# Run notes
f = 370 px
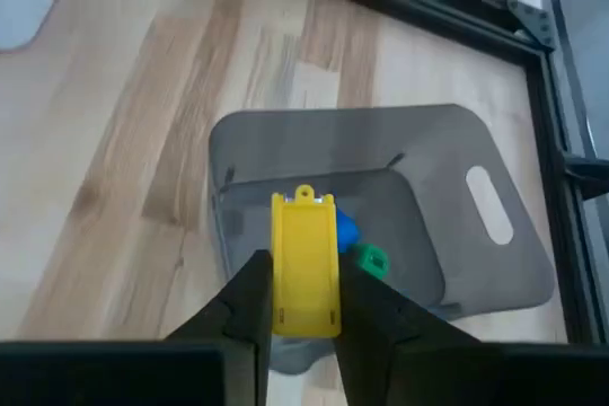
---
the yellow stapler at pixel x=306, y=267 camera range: 9 centimeters
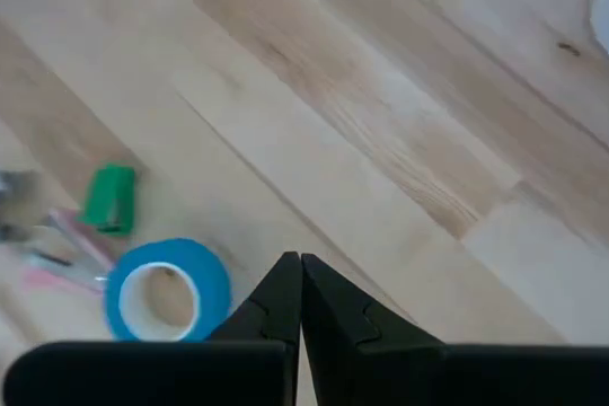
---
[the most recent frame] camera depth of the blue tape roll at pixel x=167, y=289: 21 centimeters
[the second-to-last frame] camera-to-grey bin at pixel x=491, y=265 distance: 25 centimeters
